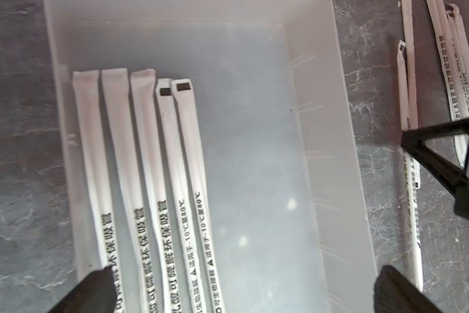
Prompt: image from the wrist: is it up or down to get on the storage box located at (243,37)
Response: To point straight at the storage box located at (243,37), the robot's hand shifts in its camera picture up.

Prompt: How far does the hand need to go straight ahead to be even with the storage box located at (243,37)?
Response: The forward distance from the fingertips along the tool axis to the storage box located at (243,37) is 7.0 inches.

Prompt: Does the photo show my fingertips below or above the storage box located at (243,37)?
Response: In the photo, the fingertips are below the storage box located at (243,37).

